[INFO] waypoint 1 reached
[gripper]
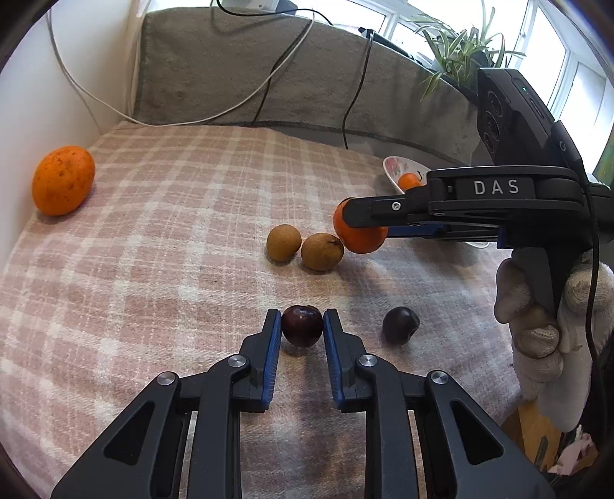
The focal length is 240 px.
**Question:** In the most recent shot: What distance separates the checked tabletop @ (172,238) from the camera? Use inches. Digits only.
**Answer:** 6.0

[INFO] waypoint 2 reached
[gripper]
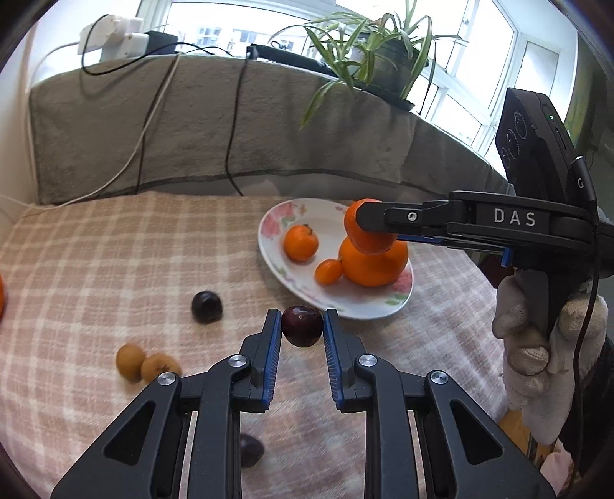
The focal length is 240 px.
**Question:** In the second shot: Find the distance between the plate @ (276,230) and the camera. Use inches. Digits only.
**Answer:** 9.9

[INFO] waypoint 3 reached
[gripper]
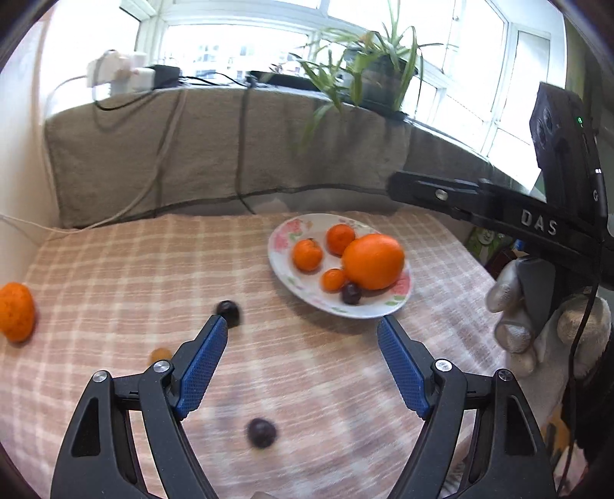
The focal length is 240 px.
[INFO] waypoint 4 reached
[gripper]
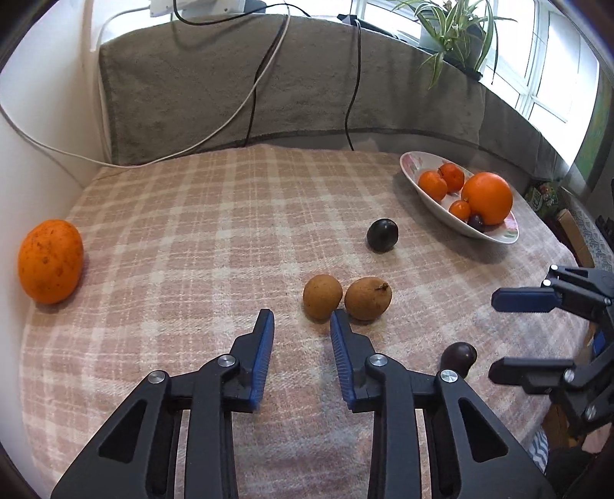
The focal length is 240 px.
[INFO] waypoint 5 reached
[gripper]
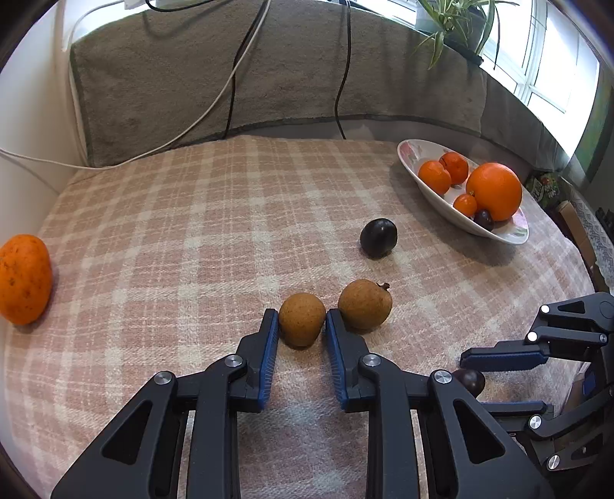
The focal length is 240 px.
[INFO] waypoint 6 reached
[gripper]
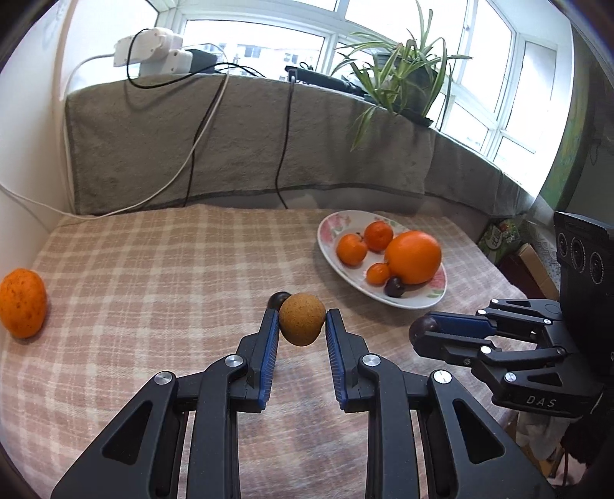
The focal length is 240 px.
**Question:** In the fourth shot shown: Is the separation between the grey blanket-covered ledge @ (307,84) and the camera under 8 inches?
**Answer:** No.

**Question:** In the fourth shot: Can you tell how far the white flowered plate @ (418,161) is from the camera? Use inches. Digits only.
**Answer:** 10.8

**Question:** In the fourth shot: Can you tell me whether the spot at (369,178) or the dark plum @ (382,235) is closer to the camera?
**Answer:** dark plum @ (382,235)

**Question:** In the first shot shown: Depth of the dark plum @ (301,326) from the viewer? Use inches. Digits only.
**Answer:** 4.4

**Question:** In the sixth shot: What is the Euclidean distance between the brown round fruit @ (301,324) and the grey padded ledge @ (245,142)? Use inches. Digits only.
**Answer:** 11.2

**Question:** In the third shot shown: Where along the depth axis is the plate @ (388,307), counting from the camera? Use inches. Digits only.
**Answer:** 9.2

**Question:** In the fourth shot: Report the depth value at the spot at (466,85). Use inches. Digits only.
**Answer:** 10.4

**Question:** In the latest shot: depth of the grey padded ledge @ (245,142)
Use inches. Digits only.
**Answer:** 11.9

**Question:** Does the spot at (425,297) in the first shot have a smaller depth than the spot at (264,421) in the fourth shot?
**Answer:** No.

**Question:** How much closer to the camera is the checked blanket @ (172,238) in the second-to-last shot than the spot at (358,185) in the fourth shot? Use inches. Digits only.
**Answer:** 4.1

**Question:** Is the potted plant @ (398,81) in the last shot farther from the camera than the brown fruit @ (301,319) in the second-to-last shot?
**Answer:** Yes.

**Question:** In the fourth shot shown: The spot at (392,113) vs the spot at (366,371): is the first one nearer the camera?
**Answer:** No.

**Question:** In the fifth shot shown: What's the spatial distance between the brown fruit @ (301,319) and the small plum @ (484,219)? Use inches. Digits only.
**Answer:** 8.0

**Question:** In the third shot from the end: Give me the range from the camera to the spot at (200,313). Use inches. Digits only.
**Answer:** 5.3

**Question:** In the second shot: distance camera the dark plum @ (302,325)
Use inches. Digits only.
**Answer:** 4.5

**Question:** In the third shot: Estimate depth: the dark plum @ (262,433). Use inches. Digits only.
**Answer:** 5.1

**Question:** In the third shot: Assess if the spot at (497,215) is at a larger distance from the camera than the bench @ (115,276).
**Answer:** No.

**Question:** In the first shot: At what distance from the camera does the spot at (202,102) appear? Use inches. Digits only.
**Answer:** 11.2

